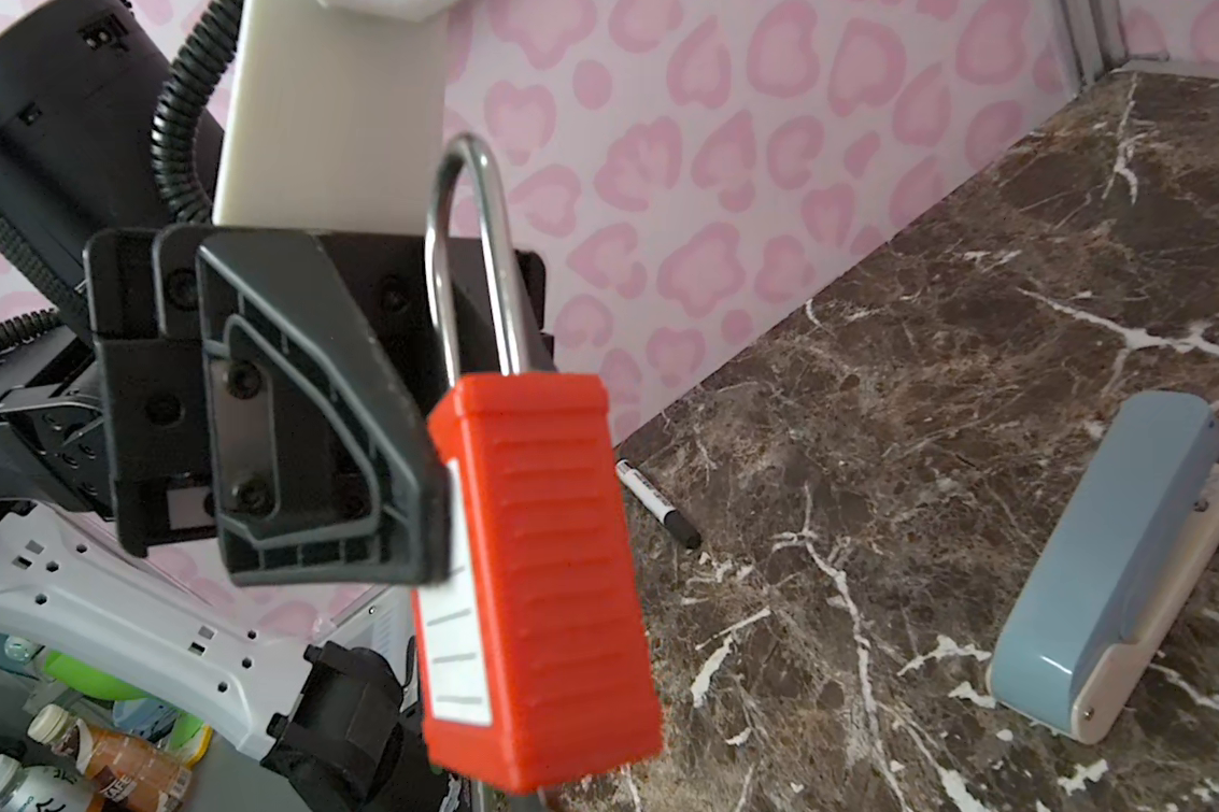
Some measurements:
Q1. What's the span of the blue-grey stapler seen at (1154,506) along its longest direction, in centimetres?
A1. about 14.8 centimetres

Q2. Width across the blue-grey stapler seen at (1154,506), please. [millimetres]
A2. about 68 millimetres

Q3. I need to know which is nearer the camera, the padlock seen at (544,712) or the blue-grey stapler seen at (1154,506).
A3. the padlock

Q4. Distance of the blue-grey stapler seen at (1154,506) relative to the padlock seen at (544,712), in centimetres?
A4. about 34.2 centimetres

